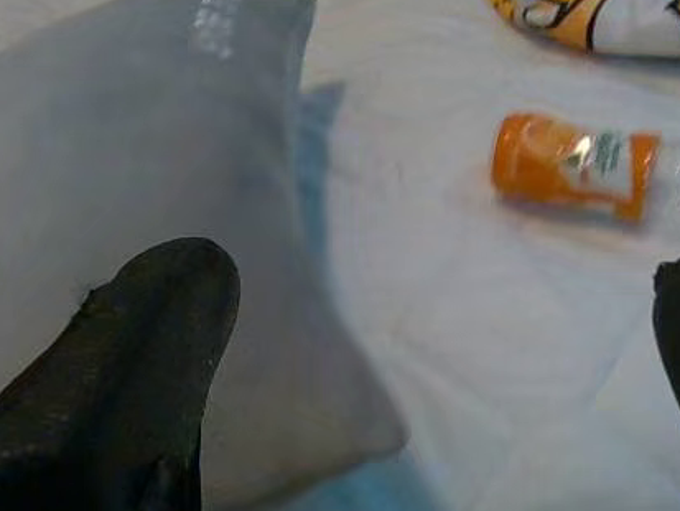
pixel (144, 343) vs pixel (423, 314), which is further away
Pixel (423, 314).
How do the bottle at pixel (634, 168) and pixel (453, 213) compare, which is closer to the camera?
The bottle at pixel (634, 168).
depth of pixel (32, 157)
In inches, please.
12.6 in.
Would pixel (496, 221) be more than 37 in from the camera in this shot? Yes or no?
No.
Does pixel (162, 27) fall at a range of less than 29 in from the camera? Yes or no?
Yes.
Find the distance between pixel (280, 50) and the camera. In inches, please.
18.1 in.
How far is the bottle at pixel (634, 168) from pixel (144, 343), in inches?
14.3 in.
